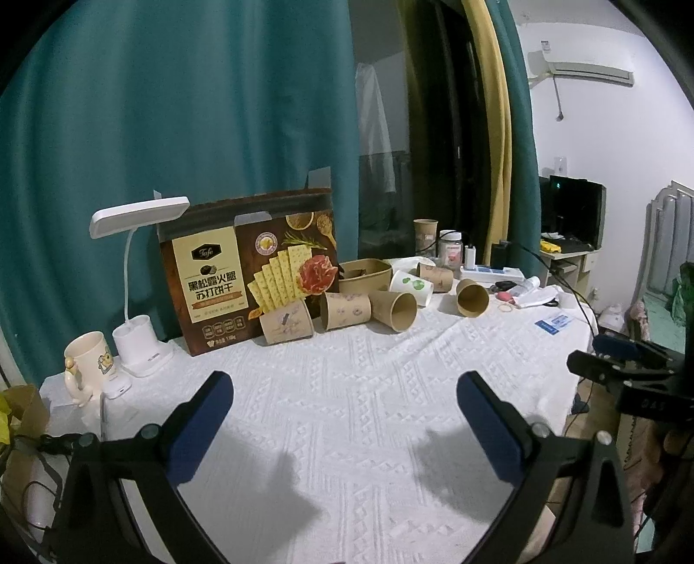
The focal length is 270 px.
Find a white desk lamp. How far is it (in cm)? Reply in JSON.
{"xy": [143, 353], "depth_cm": 38.5}
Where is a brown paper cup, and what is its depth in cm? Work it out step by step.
Pixel: (401, 308)
Edges: (371, 310), (415, 313)
Span in the image = sqrt((415 - 371)^2 + (313 - 310)^2) = 44 px
Actual span: about 8.7 cm
Distance = focal length * actual span / span in the image = 270 * 8.7 / 44 = 53.4 cm
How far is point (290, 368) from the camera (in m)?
0.403
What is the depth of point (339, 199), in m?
0.598
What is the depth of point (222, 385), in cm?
10.2
